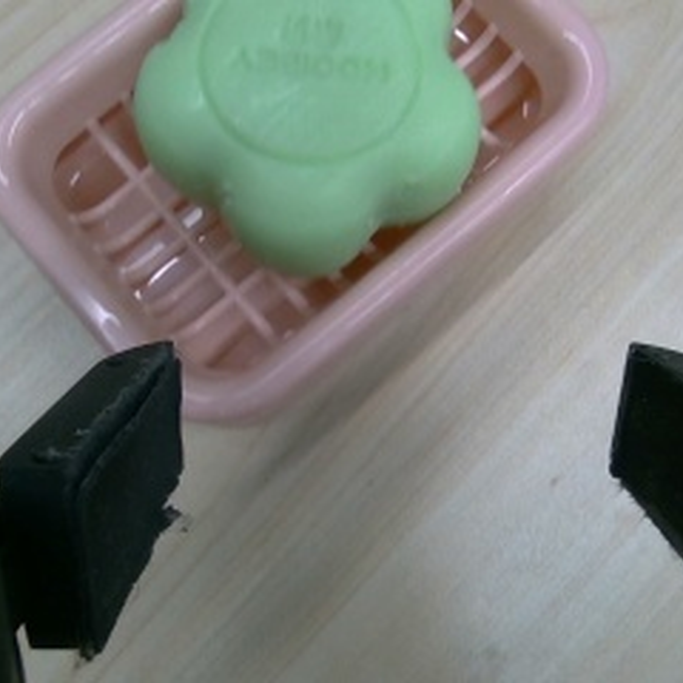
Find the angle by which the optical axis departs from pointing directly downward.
approx. 7°
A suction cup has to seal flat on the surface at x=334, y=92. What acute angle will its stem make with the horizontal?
approx. 87°
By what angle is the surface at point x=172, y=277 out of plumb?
approx. 87°
